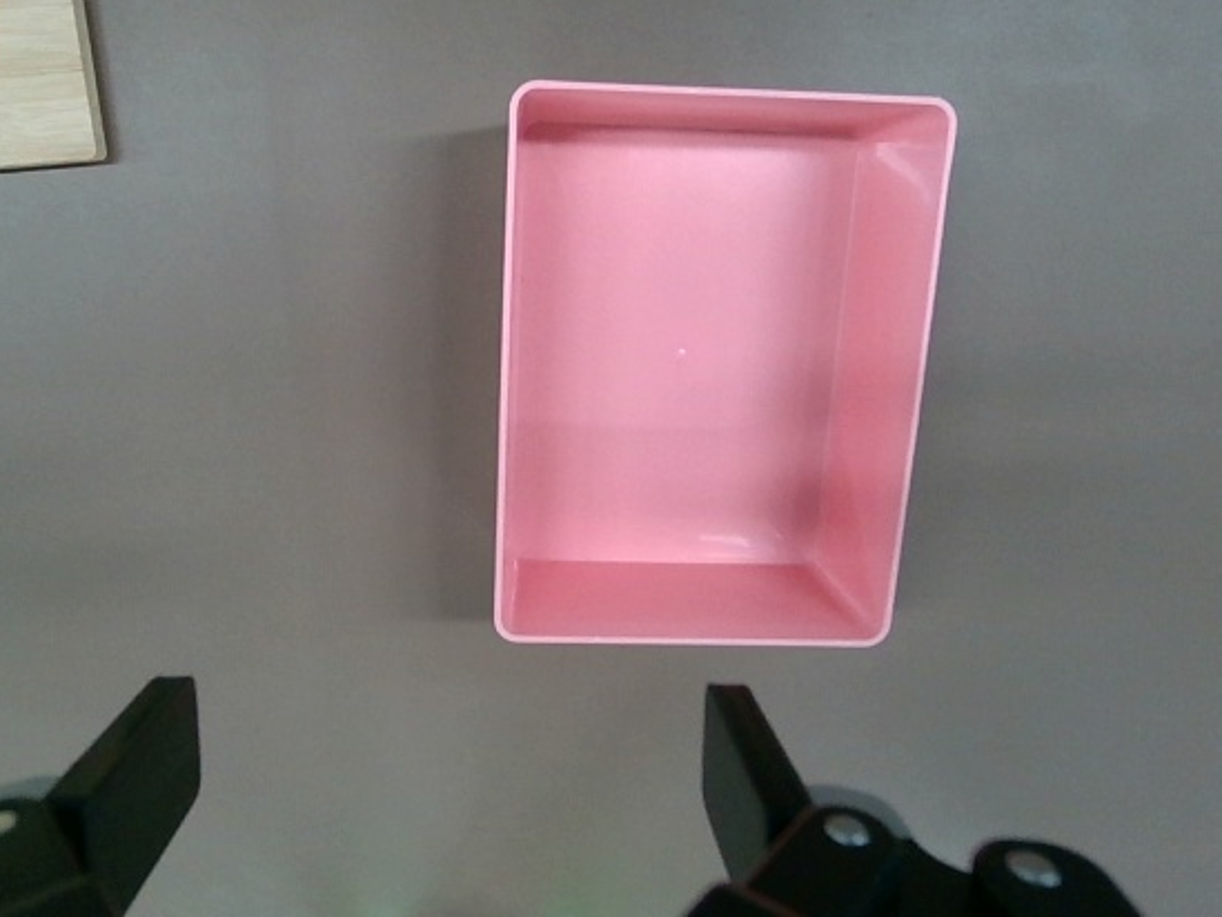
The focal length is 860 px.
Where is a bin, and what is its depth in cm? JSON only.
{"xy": [889, 383], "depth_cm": 51.7}
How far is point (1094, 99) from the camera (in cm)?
55.4
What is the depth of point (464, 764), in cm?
64.1
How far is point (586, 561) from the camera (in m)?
0.611
